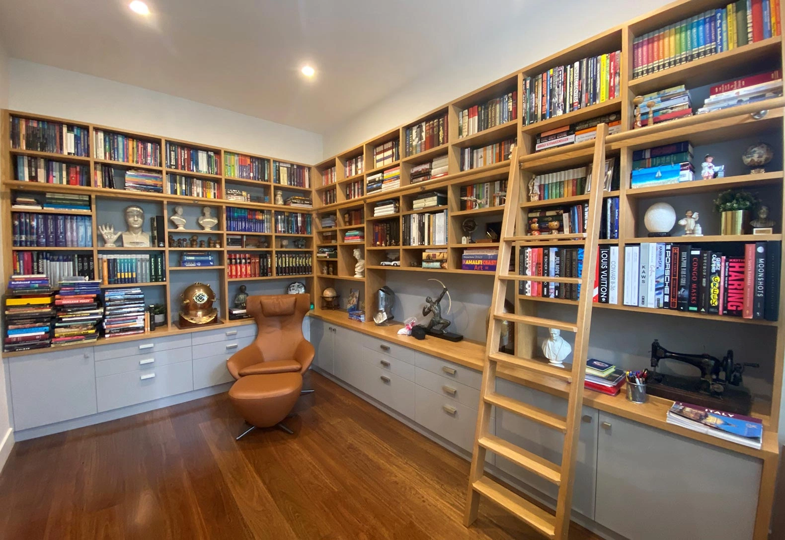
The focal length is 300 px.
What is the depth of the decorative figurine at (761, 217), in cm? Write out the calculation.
Edge pixels: (762, 204), (762, 234)
True span ≈ 12.6 cm
Apparent span = 234 - 204 = 30 px
Distance from the camera = focal length * true span / apparent span = 300 * 12.6 / 30 = 126.0 cm
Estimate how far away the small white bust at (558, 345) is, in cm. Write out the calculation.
Edge pixels: (560, 330), (545, 357)
True span ≈ 19.1 cm
Apparent span = sqrt((560 - 545)^2 + (357 - 330)^2) = 31 px
Distance from the camera = focal length * true span / apparent span = 300 * 19.1 / 31 = 184.8 cm
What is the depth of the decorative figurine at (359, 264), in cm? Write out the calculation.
Edge pixels: (358, 247), (360, 278)
True span ≈ 34.8 cm
Apparent span = sqrt((360 - 358)^2 + (278 - 247)^2) = 31 px
Distance from the camera = focal length * true span / apparent span = 300 * 34.8 / 31 = 336.8 cm
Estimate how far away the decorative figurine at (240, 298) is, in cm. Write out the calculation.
Edge pixels: (243, 284), (238, 309)
True span ≈ 30.2 cm
Apparent span = sqrt((243 - 238)^2 + (309 - 284)^2) = 25 px
Distance from the camera = focal length * true span / apparent span = 300 * 30.2 / 25 = 362.4 cm
